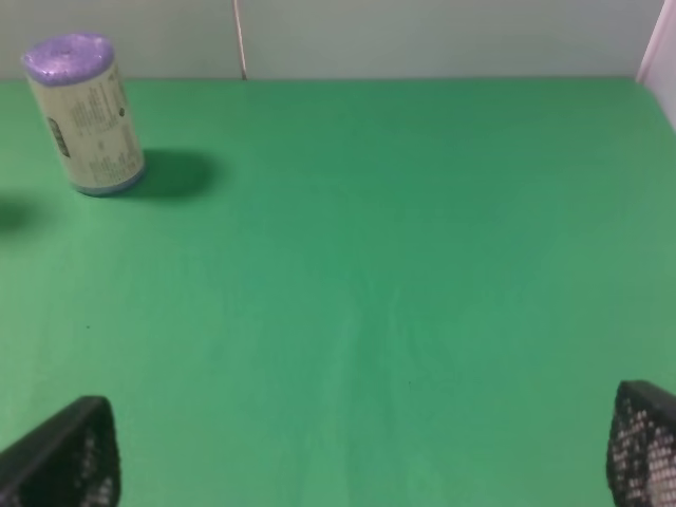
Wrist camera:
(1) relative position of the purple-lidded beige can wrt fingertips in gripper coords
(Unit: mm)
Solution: left 182 / up 26 / forward 352
